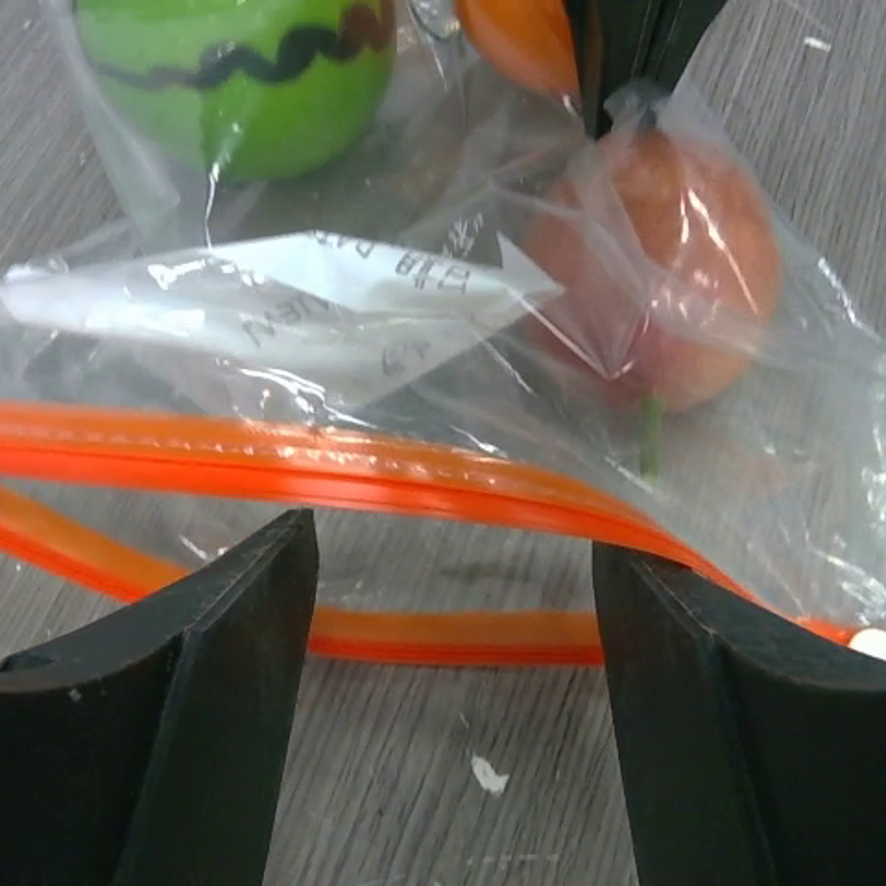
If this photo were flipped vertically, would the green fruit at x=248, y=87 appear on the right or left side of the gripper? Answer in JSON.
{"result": "left"}
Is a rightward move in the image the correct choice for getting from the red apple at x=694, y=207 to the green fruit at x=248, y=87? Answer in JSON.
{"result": "no"}
